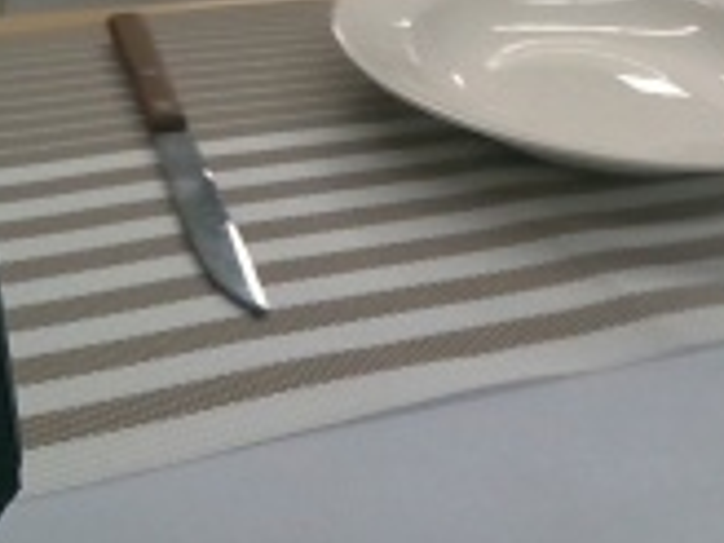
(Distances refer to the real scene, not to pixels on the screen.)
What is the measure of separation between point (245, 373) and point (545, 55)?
21.9 centimetres

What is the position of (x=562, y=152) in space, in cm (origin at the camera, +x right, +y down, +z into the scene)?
(5.9, -3.5, 27.9)

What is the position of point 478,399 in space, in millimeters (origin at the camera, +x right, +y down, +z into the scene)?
(30, 32, 242)

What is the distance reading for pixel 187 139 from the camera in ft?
1.105

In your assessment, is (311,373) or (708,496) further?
(311,373)

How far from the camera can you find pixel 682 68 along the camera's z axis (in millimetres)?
389

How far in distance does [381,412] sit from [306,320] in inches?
1.58

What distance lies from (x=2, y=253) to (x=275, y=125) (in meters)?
0.114

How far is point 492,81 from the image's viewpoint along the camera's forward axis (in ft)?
1.243

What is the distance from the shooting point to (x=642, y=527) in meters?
0.210

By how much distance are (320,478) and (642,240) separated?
14.0 centimetres

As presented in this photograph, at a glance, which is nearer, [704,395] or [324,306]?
[704,395]

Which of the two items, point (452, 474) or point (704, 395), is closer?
point (452, 474)

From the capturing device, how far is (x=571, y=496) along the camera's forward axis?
0.217 meters

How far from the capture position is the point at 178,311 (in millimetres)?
265

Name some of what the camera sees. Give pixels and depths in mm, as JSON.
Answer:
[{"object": "grey-and-white striped woven placemat", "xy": [509, 258], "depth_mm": 291}]

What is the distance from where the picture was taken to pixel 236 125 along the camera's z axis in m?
0.354

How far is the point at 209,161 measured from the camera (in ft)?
1.095
